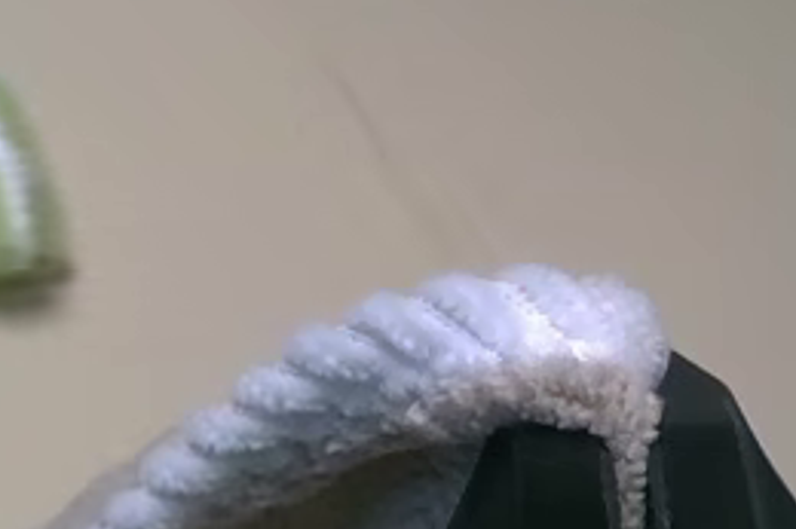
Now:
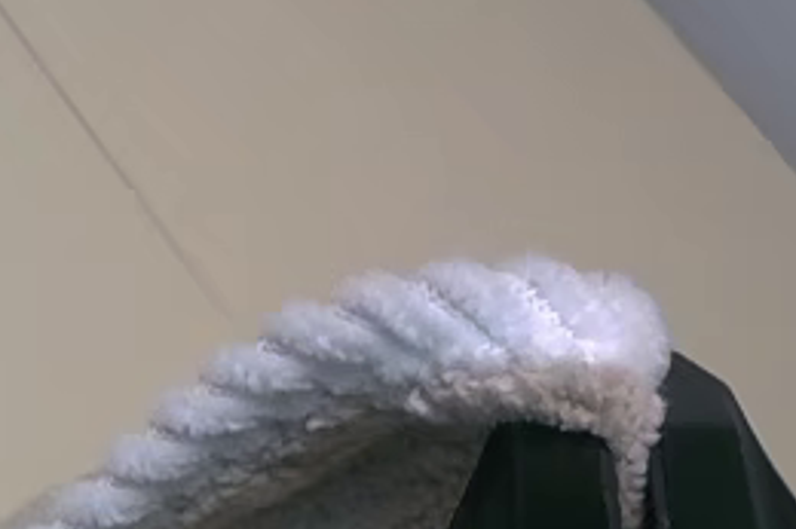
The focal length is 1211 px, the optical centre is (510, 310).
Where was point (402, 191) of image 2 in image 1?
[707, 294]
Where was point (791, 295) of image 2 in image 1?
out of view
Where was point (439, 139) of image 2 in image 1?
[746, 249]
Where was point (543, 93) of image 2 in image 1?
out of view
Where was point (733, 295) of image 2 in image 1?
out of view
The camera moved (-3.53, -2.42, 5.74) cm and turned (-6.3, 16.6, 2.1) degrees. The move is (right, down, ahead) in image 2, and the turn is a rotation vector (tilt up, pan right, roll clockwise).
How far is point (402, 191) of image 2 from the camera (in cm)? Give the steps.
Match in image 1: (707, 294)
Lens distortion: small
With the camera's turn undone = (707, 294) rotated by (6.3, -16.6, -2.1) degrees = (350, 159)
Disparity in x = 350 − 402 = -52 px
Pixels from centre = 350 − 510 = -160 px
Depth = (focal length × move right − pixels from centre × move ahead) / disparity = (1211 × (-3.53) − (-160) × 5.74) / (-52) = (-4274.83 − (-918.4)) / (-52) = -3356.43 / (-52) = 64.5 cm
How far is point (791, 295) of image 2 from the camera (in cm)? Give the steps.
Match in image 1: out of view, so can't triangulate
Depth by eye ≈ 80.5 cm
